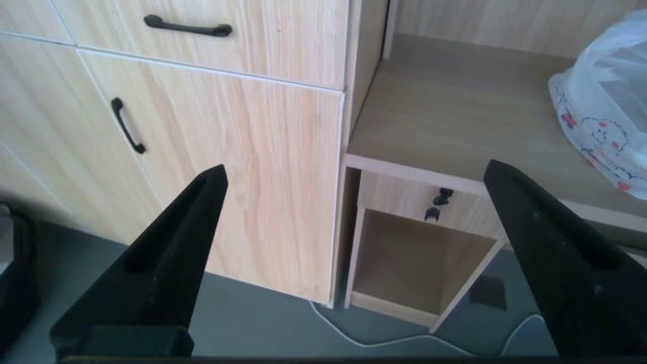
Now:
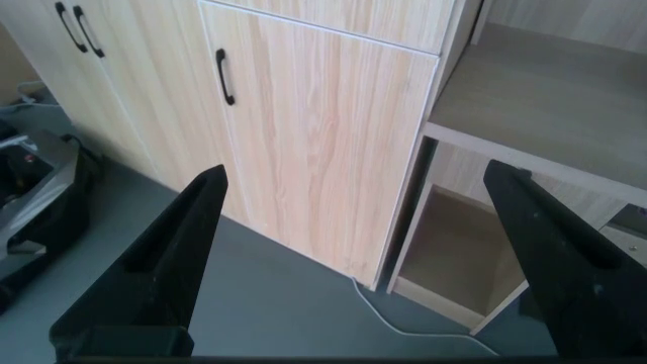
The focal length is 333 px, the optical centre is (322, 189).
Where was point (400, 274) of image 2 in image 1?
[354, 289]
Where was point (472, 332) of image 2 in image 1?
[431, 330]
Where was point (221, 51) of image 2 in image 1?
[117, 100]
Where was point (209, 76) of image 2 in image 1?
[110, 126]
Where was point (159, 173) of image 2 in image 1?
[83, 224]
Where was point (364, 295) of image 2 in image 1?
[323, 315]
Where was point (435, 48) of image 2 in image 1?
[338, 83]
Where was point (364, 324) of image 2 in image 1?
[327, 344]
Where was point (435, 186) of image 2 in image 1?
[367, 210]
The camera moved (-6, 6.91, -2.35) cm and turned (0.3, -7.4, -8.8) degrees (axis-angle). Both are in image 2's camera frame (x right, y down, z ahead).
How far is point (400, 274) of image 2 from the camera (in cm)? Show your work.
Same point in image 1: (354, 289)
Lens distortion: small
Without the rotation = (354, 289) rotated by (-0.3, 7.4, 8.8) degrees = (382, 300)
Disparity in y = 300 − 274 = 26 px
Pixels from centre = 300 − 189 = 111 px
Depth = (focal length × move down − pixels from centre × move ahead) ÷ disparity = (333 × 6.91 − 111 × (-2.35)) ÷ 26 = (2301.03 − (-260.85)) ÷ 26 = 2561.88 ÷ 26 = 98.5 cm
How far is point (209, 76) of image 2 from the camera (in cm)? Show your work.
Same point in image 1: (110, 126)
Lens distortion: small
Without the rotation = (110, 126) rotated by (-0.3, 7.4, 8.8) degrees = (177, 106)
Disparity in x = 177 − 209 = -32 px
Pixels from centre = 177 − 322 = -145 px
Depth = (focal length × move right − pixels from centre × move ahead) ÷ disparity = (333 × (-6) − (-145) × (-2.35)) ÷ (-32) = (-1998 − 340.75) ÷ (-32) = -2338.75 ÷ (-32) = 73.1 cm
